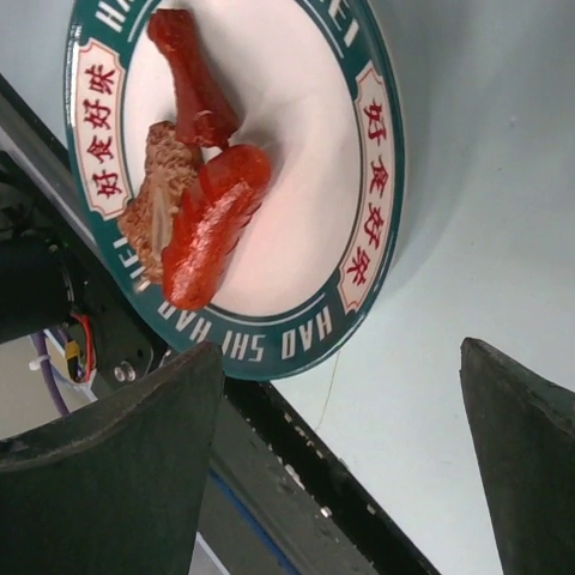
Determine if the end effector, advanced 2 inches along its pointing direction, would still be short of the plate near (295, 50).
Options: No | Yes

Yes

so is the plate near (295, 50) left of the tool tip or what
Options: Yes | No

Yes

